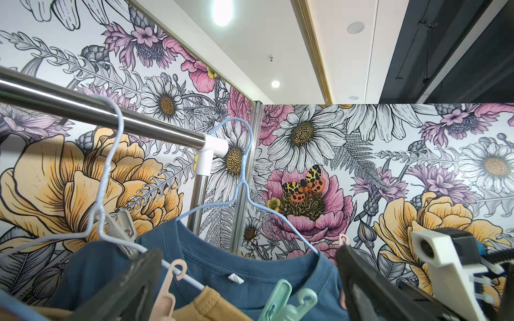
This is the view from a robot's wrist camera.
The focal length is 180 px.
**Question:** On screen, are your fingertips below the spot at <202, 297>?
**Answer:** No.

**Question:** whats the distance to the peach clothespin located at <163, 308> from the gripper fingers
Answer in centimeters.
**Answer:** 11.4 cm.

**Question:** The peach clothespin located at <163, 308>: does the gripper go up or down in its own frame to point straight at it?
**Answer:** Down.

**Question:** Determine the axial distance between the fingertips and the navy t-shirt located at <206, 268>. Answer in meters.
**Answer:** 0.076 m.

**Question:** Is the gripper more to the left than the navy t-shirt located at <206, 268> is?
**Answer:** No.

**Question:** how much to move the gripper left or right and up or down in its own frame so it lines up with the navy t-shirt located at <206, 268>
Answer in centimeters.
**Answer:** 5.5 cm left and 12.6 cm down.

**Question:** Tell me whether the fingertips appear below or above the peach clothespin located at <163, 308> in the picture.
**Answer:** Above.

